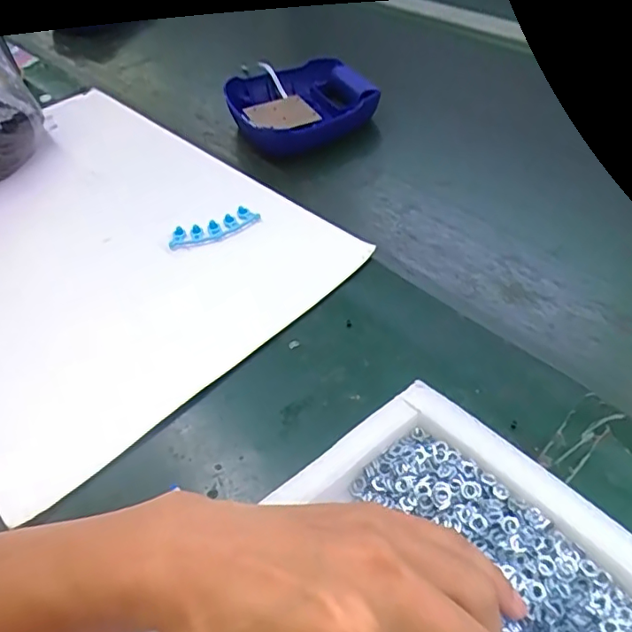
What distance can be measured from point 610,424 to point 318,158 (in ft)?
1.45

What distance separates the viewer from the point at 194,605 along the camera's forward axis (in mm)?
226

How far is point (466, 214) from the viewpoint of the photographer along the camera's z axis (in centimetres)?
57.7

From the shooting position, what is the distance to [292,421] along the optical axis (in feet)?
1.41

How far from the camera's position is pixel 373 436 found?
36.5cm

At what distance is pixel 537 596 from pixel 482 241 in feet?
1.11

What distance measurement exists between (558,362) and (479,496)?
154 mm

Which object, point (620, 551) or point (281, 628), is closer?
point (281, 628)

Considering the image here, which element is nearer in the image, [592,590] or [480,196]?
[592,590]

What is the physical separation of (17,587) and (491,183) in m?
0.56

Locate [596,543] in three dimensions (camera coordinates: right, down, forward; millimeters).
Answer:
(156, 127, 308)

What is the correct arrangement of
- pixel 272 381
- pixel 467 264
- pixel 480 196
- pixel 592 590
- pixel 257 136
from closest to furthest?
1. pixel 592 590
2. pixel 272 381
3. pixel 467 264
4. pixel 480 196
5. pixel 257 136

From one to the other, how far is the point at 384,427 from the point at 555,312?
0.21m

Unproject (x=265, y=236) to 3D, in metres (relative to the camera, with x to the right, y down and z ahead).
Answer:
(-0.059, -0.092, 0.643)

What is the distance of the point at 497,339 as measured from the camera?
0.45 metres

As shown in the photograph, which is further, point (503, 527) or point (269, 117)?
point (269, 117)

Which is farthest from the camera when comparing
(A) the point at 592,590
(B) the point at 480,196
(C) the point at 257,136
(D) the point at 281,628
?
(C) the point at 257,136

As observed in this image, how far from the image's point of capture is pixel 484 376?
432mm

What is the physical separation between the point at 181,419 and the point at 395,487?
17.7 centimetres

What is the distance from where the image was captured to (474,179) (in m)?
0.62

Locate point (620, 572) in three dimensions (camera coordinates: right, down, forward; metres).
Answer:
(0.166, 0.139, 0.300)

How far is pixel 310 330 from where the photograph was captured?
46.9cm

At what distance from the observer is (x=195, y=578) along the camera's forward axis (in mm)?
231
